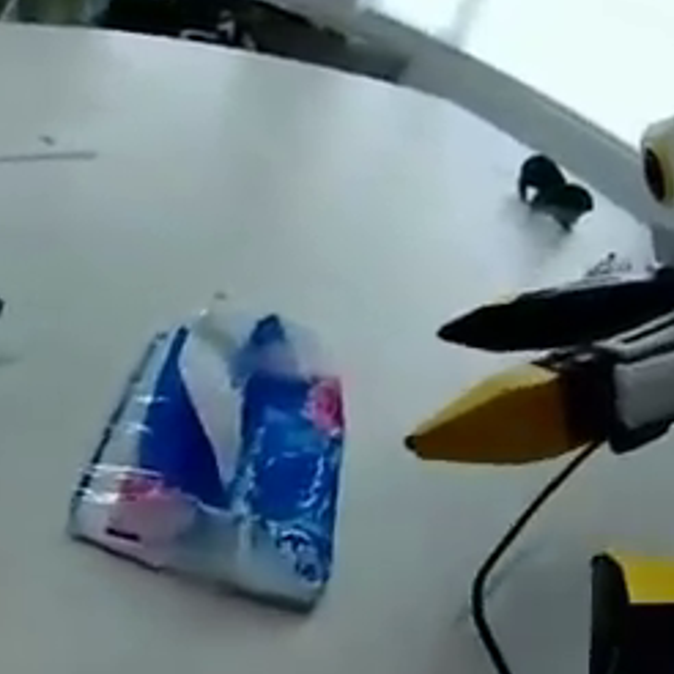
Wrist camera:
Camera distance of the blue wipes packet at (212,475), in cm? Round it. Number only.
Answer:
21
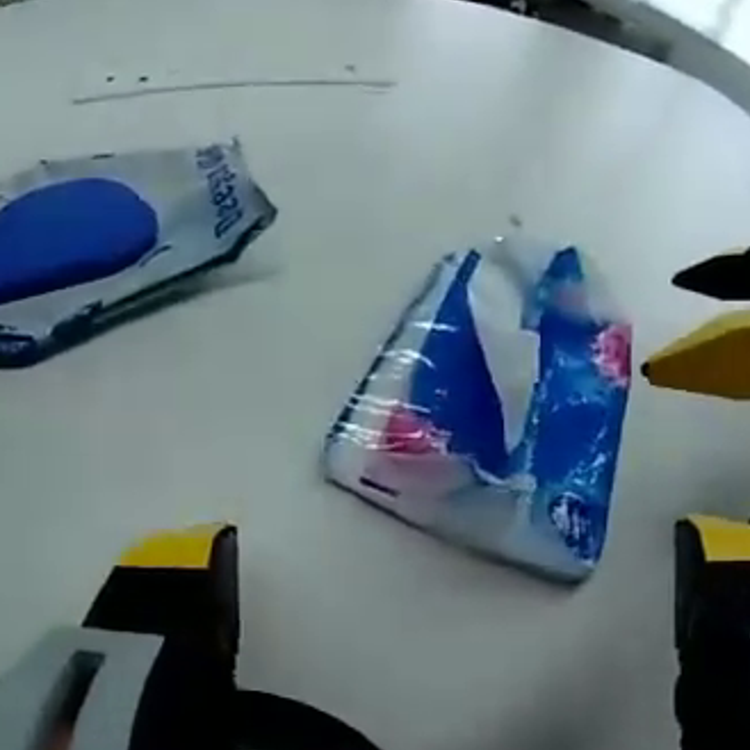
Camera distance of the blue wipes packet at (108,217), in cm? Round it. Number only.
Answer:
19
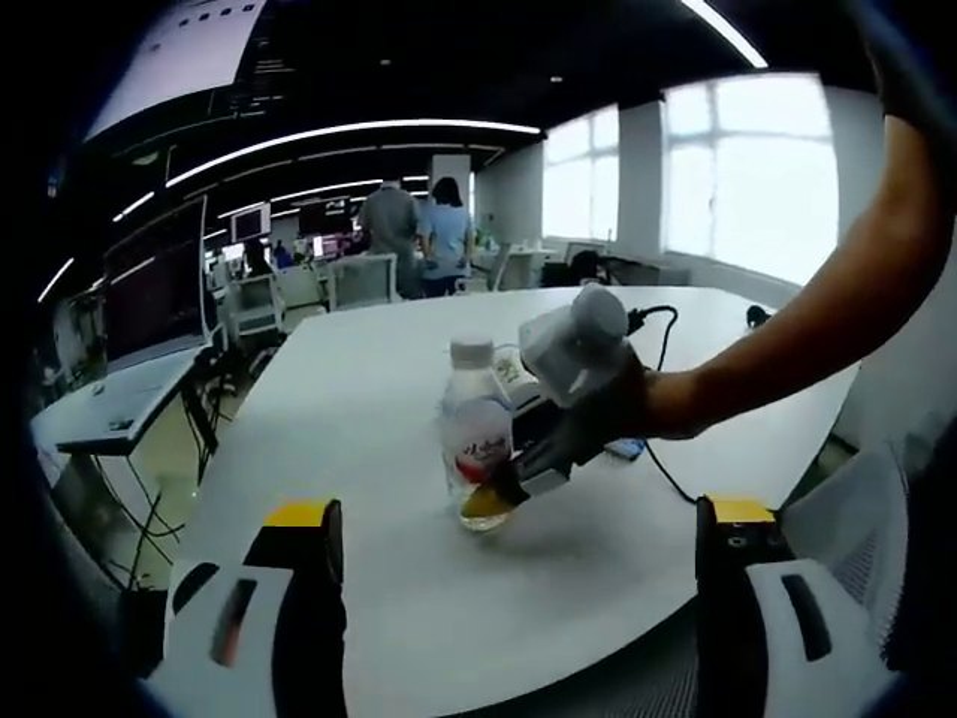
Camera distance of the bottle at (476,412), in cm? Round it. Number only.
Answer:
23
